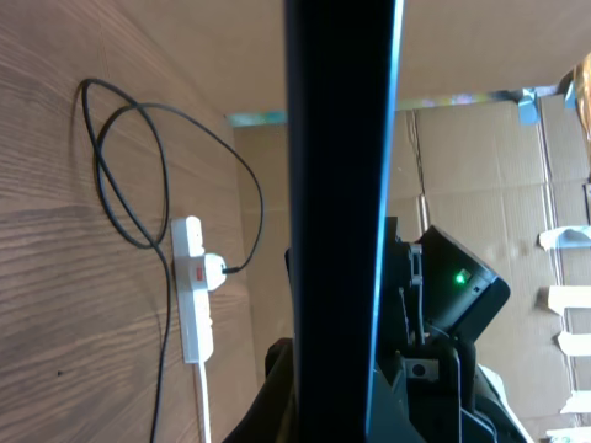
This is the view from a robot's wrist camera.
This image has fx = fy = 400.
depth from camera for the surface at (133, 327)
Give it in cm.
45.9 centimetres

depth from camera for the surface at (44, 394)
Give it in cm.
32.3 centimetres

depth from camera for the surface at (548, 80)
Give it in cm.
85.7 centimetres

depth from camera for the surface at (377, 403)
Give it in cm.
6.4 centimetres

